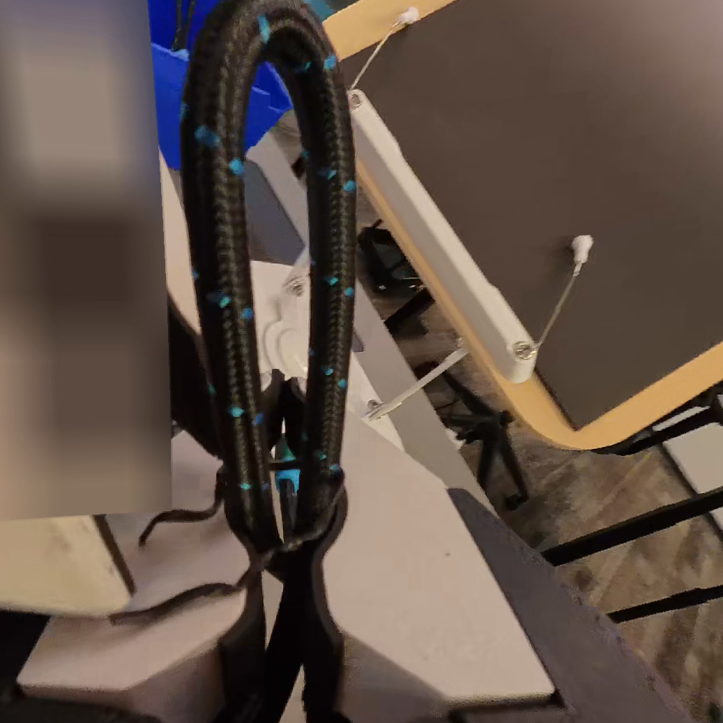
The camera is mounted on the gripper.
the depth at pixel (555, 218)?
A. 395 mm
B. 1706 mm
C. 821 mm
A. 395 mm
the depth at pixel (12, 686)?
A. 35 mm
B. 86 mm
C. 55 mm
C. 55 mm
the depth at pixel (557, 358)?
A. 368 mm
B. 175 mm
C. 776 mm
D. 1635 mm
A. 368 mm
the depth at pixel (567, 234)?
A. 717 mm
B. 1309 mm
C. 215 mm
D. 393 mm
D. 393 mm
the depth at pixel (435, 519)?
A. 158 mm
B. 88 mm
B. 88 mm
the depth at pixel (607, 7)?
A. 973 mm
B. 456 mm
B. 456 mm
